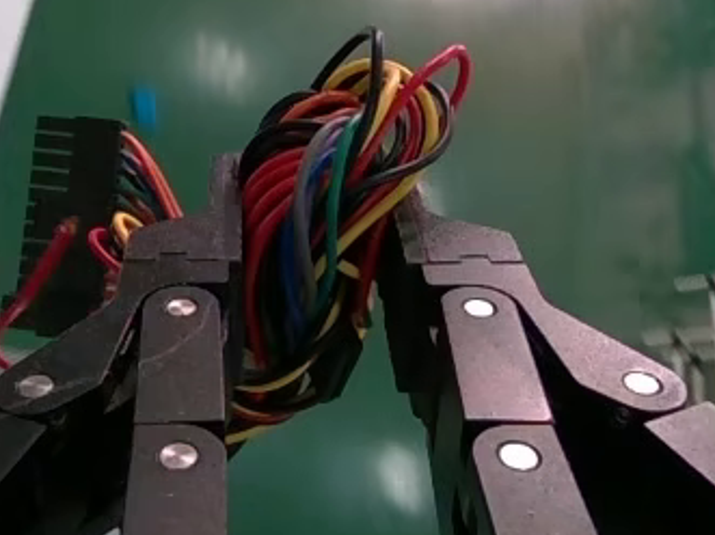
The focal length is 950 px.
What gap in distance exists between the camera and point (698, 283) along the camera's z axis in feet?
13.413

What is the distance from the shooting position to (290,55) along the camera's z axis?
2.122 m

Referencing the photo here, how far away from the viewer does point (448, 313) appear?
0.118 m

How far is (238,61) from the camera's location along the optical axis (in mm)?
1973

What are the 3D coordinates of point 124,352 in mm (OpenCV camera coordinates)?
(-28, 10, 112)

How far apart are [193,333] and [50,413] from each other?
0.063ft

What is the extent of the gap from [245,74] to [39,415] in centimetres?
194.6

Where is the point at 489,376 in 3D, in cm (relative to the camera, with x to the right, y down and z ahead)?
(1.4, 1.2, 10.7)

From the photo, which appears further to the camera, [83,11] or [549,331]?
[83,11]

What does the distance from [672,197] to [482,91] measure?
148.0 centimetres

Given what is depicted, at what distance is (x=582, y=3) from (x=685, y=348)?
139.4cm

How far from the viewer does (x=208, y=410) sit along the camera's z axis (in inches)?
3.85

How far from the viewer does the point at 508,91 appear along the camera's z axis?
9.814 feet

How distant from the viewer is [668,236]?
388.0 centimetres

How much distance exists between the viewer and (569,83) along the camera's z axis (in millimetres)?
3364

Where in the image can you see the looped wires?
(331, 214)
